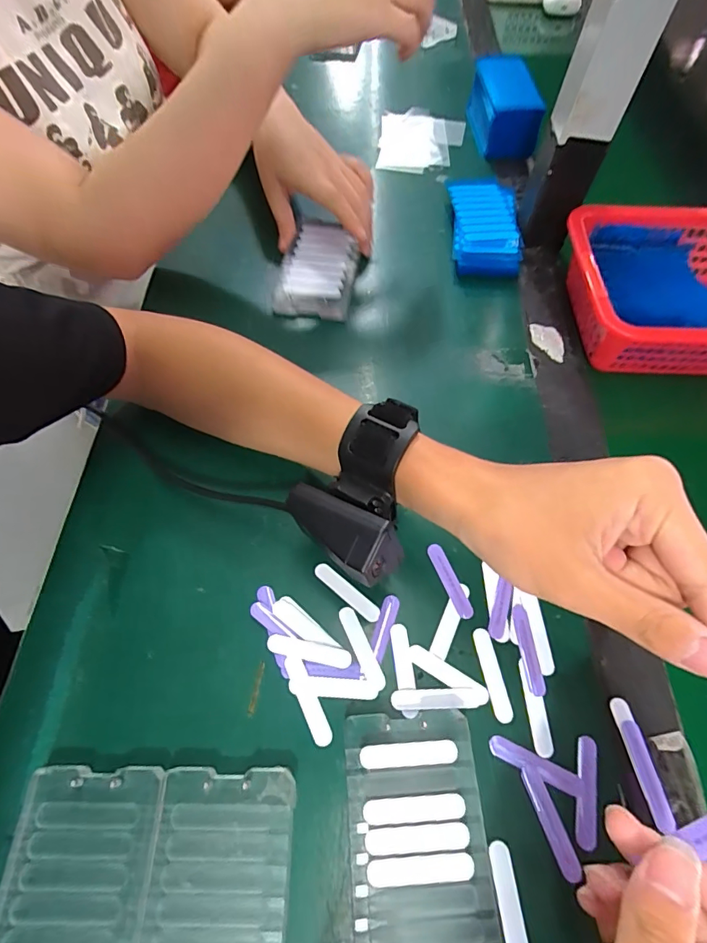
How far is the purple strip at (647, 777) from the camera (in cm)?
24.7
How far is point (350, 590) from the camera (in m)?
0.293
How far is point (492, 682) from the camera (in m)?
0.270
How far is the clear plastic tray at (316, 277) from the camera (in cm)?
42.8
